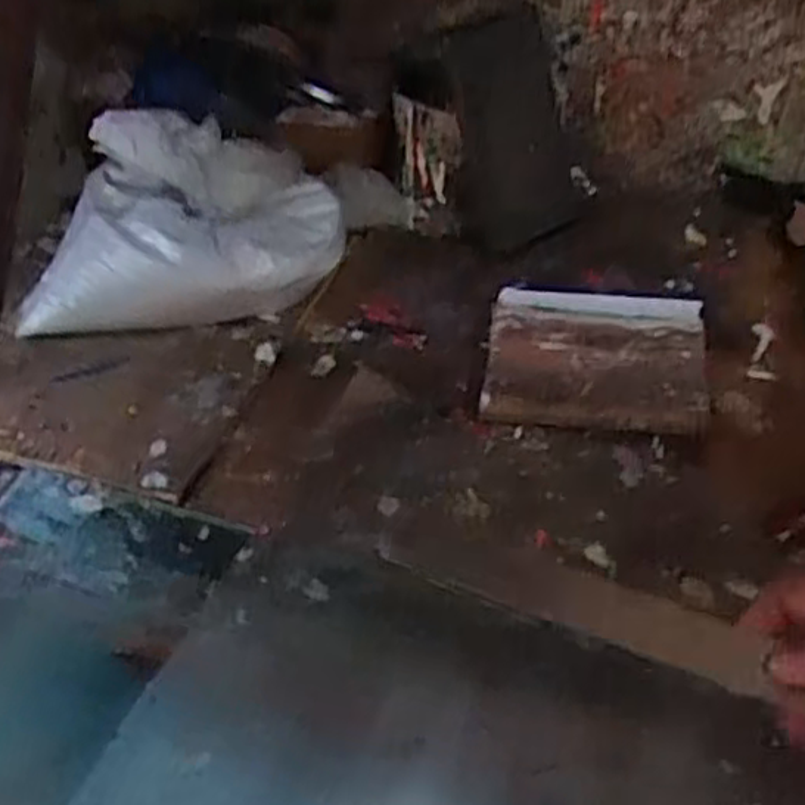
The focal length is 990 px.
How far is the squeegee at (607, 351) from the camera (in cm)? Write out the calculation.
Edges: (486, 355), (705, 369)
True span ≈ 13.5 cm
Span in pixels = √((705 − 486)² + (369 − 355)²) = 219 px
Depth = focal length × true span / span in pixels = 990 × 13.5 / 219 = 61.0 cm
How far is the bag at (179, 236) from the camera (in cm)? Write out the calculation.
Edges: (44, 269), (344, 250)
True span ≈ 20.0 cm
Span in pixels = √((344 − 44)² + (269 − 250)²) = 301 px
Depth = focal length × true span / span in pixels = 990 × 20.0 / 301 = 65.8 cm
